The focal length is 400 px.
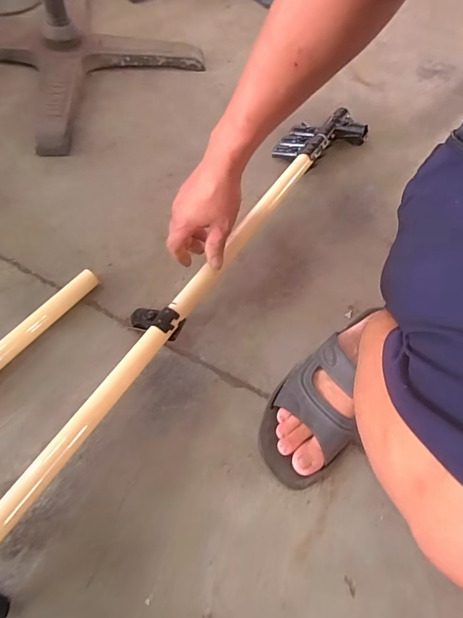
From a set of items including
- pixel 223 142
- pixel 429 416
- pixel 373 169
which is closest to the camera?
pixel 429 416

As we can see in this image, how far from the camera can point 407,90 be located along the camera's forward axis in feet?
2.865

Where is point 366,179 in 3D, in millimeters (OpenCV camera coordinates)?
(246, -237, 728)

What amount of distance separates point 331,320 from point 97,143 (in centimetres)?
52.0

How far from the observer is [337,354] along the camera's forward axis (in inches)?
19.96

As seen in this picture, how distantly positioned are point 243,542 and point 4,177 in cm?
67.6

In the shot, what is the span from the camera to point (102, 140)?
0.726 metres

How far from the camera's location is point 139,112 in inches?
30.19

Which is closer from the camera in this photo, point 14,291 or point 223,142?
point 223,142

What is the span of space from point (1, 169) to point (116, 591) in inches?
26.15

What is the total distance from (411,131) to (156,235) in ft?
1.877

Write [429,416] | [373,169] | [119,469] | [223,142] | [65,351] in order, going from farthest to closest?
[373,169] → [65,351] → [119,469] → [223,142] → [429,416]

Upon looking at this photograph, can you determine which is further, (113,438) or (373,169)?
(373,169)

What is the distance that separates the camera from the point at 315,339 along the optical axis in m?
0.585

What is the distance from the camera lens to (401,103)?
85.3cm

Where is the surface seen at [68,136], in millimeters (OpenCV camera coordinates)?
(-294, -311, 720)

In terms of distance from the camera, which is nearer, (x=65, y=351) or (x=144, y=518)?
(x=144, y=518)

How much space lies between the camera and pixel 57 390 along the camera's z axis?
51.9 centimetres

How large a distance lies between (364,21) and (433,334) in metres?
0.281

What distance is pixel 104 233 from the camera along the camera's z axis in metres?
0.640

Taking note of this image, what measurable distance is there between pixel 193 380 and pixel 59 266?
10.85 inches

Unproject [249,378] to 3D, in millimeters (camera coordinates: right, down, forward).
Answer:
(25, 95, 546)

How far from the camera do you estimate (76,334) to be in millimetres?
556
